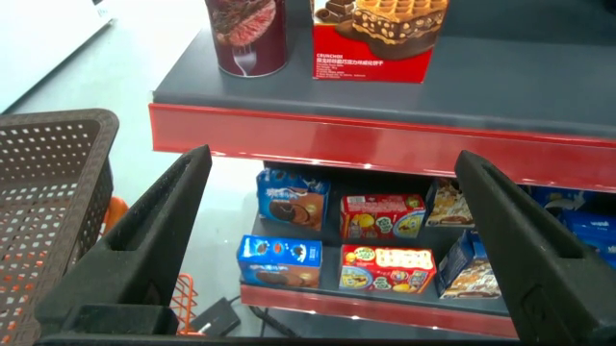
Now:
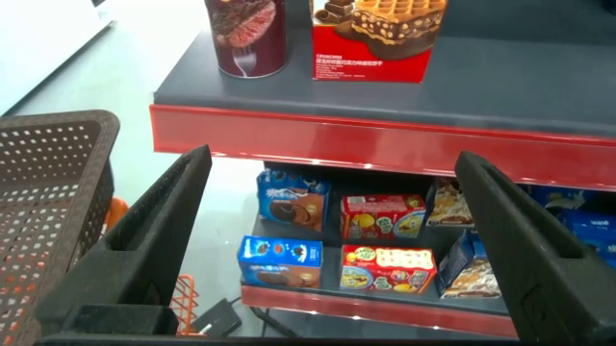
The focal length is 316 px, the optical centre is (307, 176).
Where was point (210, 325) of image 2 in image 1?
[209, 324]
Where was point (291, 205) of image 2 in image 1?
[290, 204]
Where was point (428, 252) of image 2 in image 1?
[428, 252]
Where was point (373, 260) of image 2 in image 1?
[373, 260]
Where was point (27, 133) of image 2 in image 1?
[25, 131]
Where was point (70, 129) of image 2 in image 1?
[69, 127]
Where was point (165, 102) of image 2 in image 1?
[164, 101]
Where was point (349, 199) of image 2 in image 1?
[349, 199]
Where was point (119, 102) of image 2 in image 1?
[119, 101]
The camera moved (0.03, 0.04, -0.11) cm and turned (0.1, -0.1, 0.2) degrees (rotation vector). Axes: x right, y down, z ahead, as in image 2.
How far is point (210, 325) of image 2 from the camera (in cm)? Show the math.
Match in image 1: (209, 324)
Lens distortion: small
Corrected for the turn = (209, 324) rotated by (-0.1, 0.1, -0.2) degrees = (210, 325)
Parallax in x = 210 − 210 = 0 px, too small to triangulate
Estimated depth ≈ 96.2 cm
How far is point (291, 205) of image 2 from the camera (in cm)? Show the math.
Match in image 1: (290, 204)
Lens distortion: small
Corrected for the turn = (290, 204) rotated by (-0.1, 0.1, -0.2) degrees = (291, 205)
Parallax in x = 291 − 291 = 0 px, too small to triangulate
Estimated depth ≈ 61.2 cm
